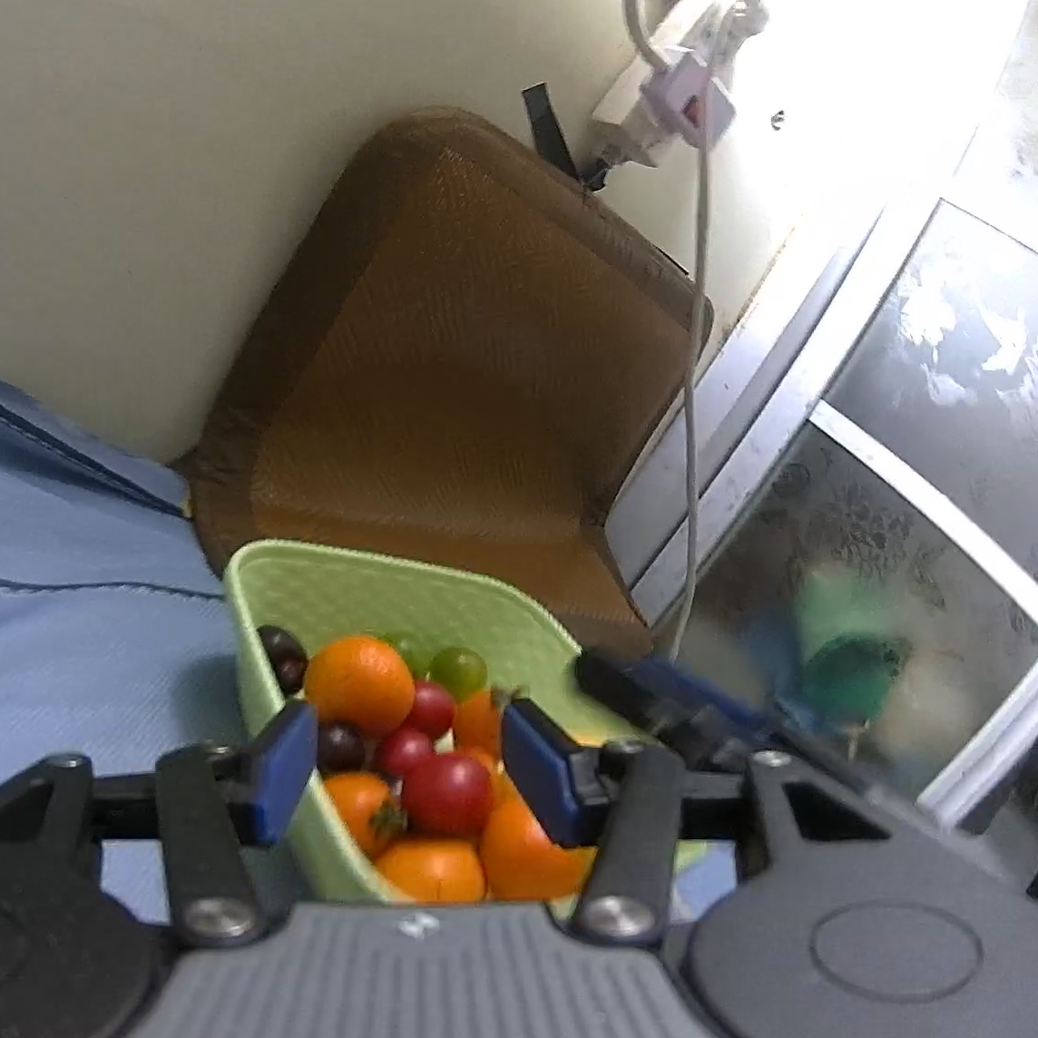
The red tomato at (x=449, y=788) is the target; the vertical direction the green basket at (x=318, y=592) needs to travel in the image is down.
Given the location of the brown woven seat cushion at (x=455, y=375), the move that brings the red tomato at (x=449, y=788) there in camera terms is 1.4 cm to the right, 18.4 cm up and 21.9 cm forward.
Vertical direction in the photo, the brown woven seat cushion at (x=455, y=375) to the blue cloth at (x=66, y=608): down.
